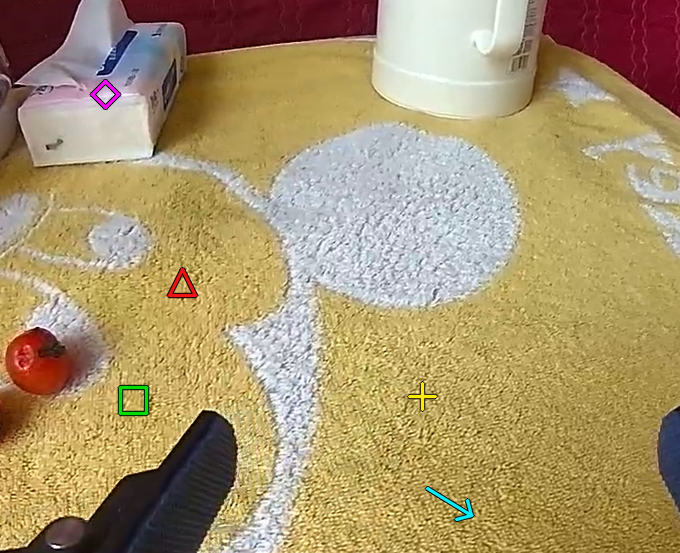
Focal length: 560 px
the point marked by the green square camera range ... 21.1 cm.
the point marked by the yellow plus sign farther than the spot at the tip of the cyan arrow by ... 3.8 cm.
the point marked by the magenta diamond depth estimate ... 31.1 cm.
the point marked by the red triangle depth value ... 25.3 cm.
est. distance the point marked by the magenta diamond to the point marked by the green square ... 19.6 cm.
